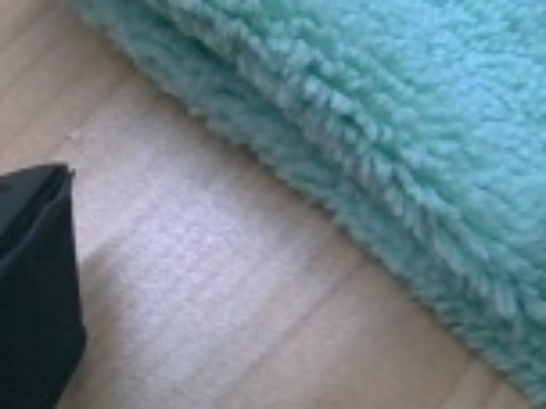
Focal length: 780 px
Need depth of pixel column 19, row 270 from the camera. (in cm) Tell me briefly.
It's roughly 8 cm from the lens.
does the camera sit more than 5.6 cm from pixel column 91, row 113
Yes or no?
yes
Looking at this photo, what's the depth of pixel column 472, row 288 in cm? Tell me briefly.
Maybe 10 cm.
